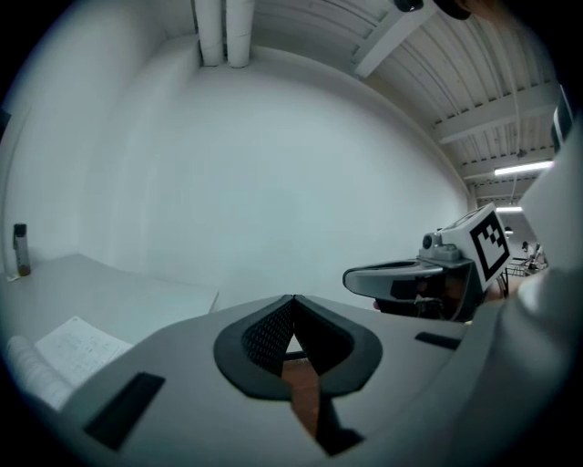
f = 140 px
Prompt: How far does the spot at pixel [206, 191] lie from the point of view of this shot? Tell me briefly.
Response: Estimated at 27.4 in.

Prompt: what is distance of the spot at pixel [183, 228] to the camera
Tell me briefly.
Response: Roughly 26.5 in from the viewpoint.

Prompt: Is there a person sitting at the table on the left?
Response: No, nobody is sitting there.

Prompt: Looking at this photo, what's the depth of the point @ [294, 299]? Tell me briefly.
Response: 4.0 in, roughly.

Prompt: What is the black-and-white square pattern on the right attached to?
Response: A second gripper-like device

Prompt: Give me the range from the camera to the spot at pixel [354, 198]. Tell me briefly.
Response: That's 34.3 in.

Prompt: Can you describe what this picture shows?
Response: A fisheye view from a gripper with dark fingers shows a white-walled room with a pale table, an open notebook or papers on the left, and another gripper-like device with a black-and-white marker on the right.

